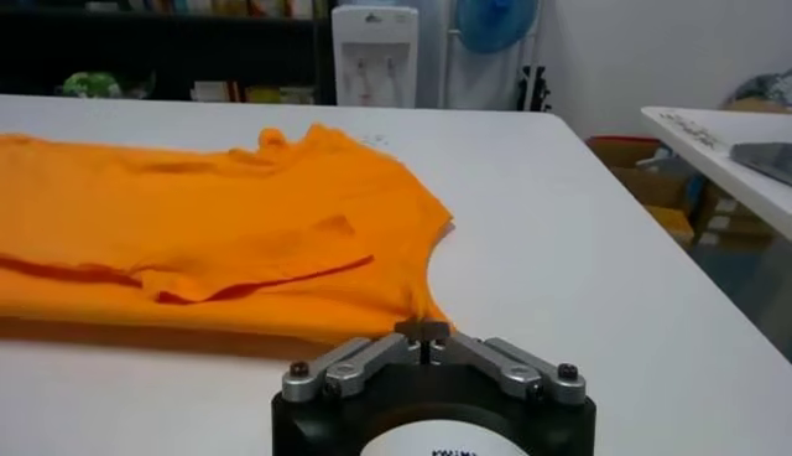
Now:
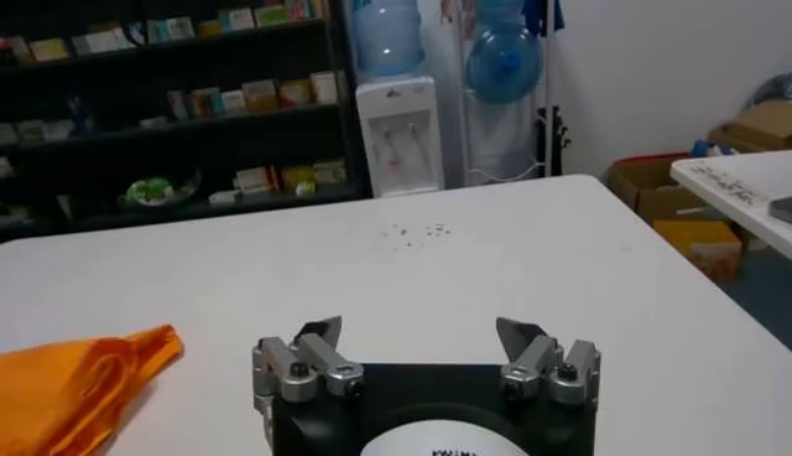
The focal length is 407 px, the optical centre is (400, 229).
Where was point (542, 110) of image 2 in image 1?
[527, 69]
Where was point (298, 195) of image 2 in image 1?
hidden
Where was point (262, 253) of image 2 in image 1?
[174, 136]
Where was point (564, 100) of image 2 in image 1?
[551, 63]
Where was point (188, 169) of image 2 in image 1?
[142, 70]
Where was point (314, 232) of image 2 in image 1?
[241, 125]
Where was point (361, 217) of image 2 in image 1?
[299, 119]
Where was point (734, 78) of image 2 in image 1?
[721, 71]
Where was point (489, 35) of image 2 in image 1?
out of view
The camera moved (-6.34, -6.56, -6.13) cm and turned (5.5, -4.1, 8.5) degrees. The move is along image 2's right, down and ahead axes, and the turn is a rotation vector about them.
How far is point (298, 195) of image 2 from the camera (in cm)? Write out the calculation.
In image 1: hidden, so can't triangulate
Depth by eye ≈ 183.0 cm
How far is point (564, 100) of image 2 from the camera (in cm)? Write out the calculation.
In image 1: (551, 63)
Lens distortion: small
Corrected for the turn = (551, 63) rotated by (-5.5, 4.1, -8.5) degrees = (555, 81)
Parallax in y = 81 − 100 = -19 px
Pixels from centre = 81 − 229 = -148 px
Depth = (focal length × move down − pixels from centre × move ahead) ÷ parallax = (407 × (-6.56) − (-148) × (-6.13)) ÷ (-19) = (-2669.92 − 907.24) ÷ (-19) = -3577.16 ÷ (-19) = 188.3 cm
